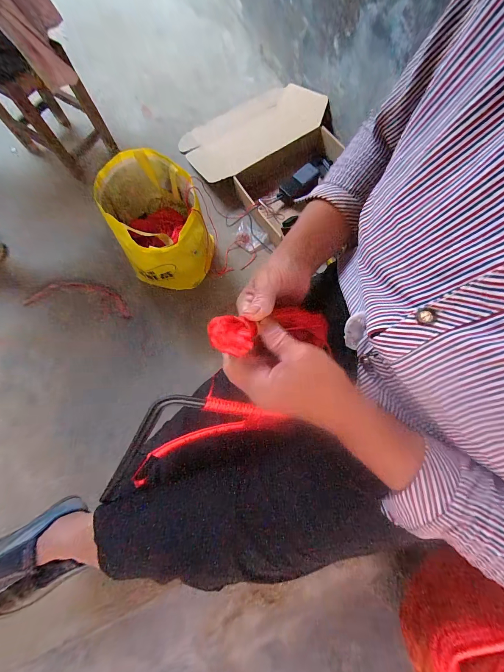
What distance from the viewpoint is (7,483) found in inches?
27.39

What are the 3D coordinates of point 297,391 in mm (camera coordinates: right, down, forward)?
(40, 49, 246)

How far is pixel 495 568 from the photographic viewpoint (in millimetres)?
210

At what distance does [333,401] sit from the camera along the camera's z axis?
0.243 meters

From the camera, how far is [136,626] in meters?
0.622

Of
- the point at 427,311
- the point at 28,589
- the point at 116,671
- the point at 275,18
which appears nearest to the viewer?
the point at 427,311

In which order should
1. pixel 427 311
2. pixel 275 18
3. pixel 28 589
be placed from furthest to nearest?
pixel 275 18, pixel 28 589, pixel 427 311

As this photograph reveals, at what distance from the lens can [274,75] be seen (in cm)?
90.3

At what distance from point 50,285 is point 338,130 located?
0.984 metres

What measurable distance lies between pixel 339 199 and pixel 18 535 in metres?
0.767

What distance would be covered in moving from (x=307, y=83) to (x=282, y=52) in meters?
0.144

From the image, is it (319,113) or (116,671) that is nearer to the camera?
(116,671)

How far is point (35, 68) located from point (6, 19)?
3.62 inches

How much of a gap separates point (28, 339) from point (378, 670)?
1.168 m

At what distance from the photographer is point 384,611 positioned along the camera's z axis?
66.1cm

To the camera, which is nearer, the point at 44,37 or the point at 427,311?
the point at 427,311

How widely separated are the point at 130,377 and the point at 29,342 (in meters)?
0.345

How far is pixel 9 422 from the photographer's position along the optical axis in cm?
71.8

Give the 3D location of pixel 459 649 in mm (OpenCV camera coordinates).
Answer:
(284, 428, 376)

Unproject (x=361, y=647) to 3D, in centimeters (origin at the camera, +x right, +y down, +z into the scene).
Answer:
(24.2, 68.6, 60.7)

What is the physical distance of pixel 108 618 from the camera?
612 mm

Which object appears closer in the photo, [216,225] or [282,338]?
[282,338]

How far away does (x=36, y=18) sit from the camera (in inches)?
24.20
